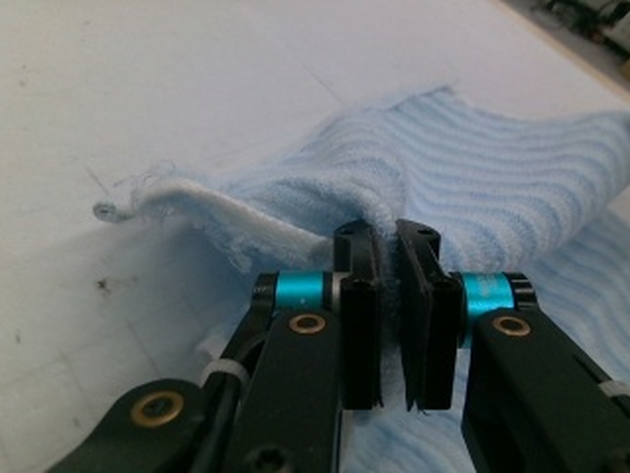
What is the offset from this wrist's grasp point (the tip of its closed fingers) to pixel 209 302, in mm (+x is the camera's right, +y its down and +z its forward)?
(-54, 16, 42)

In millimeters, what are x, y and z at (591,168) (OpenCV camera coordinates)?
(139, -34, 205)

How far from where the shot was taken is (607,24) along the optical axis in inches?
110.12

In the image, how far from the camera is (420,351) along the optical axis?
80 mm

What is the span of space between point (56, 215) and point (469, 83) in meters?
0.296

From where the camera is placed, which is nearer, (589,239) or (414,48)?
(589,239)

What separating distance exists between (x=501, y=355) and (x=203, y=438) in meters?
0.043

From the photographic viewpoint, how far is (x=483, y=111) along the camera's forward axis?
267 mm

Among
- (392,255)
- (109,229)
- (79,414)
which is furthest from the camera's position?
(109,229)

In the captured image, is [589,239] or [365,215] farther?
[589,239]

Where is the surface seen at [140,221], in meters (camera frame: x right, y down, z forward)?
(-0.066, -0.006, 0.168)

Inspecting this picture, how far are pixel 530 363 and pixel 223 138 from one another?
0.591 ft

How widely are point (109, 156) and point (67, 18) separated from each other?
105mm

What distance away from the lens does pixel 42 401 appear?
0.123 meters

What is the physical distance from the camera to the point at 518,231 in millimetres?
186

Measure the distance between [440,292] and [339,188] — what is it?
0.052m

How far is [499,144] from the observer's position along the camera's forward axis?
24.3cm

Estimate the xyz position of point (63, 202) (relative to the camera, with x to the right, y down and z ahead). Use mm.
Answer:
(-93, -13, 164)

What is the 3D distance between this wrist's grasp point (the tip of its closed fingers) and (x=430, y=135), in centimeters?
16.4

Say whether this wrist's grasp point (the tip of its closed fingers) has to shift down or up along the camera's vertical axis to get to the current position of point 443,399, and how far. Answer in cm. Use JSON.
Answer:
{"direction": "down", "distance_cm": 2.4}

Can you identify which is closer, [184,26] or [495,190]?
[495,190]

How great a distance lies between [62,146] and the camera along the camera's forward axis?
180mm

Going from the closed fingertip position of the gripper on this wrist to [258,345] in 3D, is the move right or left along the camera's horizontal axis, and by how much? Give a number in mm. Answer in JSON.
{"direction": "left", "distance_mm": 26}

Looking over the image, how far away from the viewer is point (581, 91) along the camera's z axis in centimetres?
39.2

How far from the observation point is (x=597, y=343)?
0.191 metres

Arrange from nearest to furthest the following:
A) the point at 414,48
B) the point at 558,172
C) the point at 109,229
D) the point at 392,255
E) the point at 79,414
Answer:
the point at 392,255 → the point at 79,414 → the point at 109,229 → the point at 558,172 → the point at 414,48
